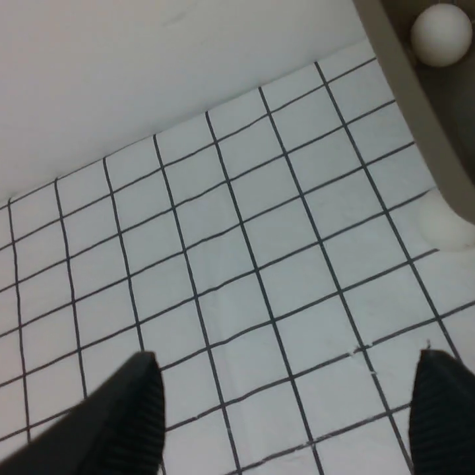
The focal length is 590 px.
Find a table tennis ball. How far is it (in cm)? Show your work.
Pixel: (443, 31)
Endpoints: (411, 35), (472, 35)
Span in pixels = 472 - 411 = 61 px
Physical span ~ 3.9 cm
Depth = focal length * physical span / span in pixels = 590 * 3.9 / 61 = 37.7 cm
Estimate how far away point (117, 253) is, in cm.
45.3
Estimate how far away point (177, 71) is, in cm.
44.9
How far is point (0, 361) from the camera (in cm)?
44.7
